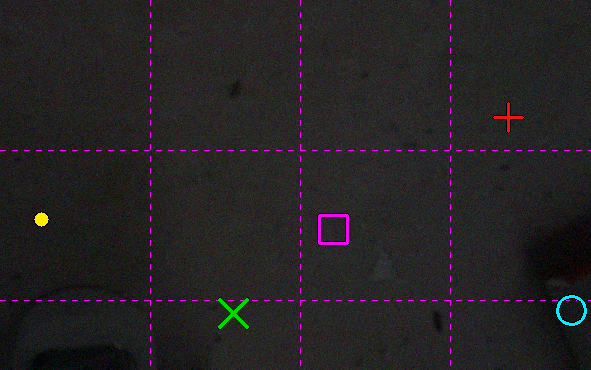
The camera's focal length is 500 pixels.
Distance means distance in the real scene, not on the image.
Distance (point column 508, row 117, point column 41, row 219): 78 mm
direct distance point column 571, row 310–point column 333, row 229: 45 mm
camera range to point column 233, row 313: 101 mm
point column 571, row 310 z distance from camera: 111 mm
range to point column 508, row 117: 95 mm
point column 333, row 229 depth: 97 mm
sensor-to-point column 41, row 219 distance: 79 mm
